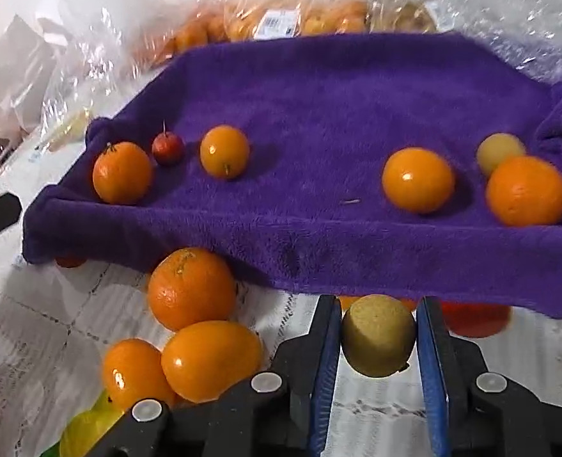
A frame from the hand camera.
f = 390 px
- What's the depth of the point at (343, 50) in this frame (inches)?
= 11.6
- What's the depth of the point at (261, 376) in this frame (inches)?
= 3.3
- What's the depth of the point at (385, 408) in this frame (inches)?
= 5.4
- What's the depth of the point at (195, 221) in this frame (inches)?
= 7.0
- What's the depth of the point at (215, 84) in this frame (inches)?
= 13.2
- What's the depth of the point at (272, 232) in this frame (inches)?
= 6.4
